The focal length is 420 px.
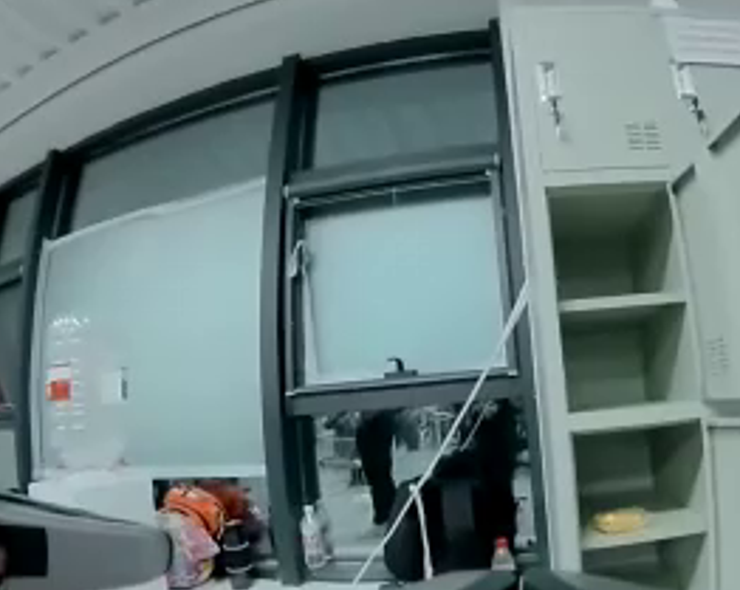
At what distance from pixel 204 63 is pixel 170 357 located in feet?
4.480

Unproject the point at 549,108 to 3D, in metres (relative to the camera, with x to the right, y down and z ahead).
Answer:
(0.331, -0.384, 0.775)

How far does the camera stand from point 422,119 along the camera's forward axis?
1.875m

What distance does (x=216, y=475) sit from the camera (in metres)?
1.722

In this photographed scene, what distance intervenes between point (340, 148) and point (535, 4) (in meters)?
1.013

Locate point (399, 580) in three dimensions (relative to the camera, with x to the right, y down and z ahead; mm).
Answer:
(37, 767, 1019)

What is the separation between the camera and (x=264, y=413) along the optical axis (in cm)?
156.9

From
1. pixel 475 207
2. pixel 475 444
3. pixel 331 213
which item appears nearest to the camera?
pixel 475 444

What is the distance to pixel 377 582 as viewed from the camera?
4.323 ft

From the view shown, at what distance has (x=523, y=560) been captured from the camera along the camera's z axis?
46.74 inches

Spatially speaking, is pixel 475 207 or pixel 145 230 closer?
pixel 475 207

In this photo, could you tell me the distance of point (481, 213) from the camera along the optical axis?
1578 millimetres

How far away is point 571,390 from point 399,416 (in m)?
0.700

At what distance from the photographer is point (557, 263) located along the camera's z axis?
109.1 cm

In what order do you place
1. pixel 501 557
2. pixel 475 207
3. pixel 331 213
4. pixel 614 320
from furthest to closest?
pixel 331 213
pixel 475 207
pixel 501 557
pixel 614 320

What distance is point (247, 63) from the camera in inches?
80.83

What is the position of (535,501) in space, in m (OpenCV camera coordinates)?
(0.509, 0.675, 1.206)

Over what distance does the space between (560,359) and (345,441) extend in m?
1.144

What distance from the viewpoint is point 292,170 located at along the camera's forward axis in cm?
185.5

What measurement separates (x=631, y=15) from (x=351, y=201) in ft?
3.974

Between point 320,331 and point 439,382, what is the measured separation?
52.1cm

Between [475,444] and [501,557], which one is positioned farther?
[475,444]
